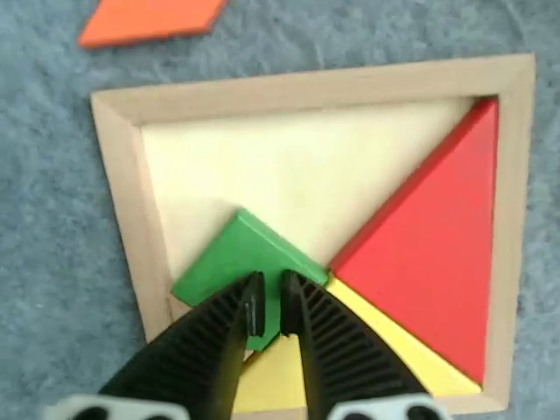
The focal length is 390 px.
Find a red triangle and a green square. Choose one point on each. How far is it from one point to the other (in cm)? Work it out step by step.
Red triangle: pixel (418, 262), depth: about 12.0 cm
Green square: pixel (248, 247), depth: about 11.8 cm
Offset in the image plane: about 5.2 cm
Depth offset = 12.0 - 11.8 = 0.2 cm
Straight-line distance = sqrt(offset in the image plane^2 + depth offset^2) = sqrt(5.2^2 + 0.2^2) = 5.2 cm
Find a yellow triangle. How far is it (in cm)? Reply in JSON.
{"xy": [271, 384], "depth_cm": 13.2}
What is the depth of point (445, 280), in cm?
12.2
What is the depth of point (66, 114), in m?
0.116
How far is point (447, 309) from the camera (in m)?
0.125
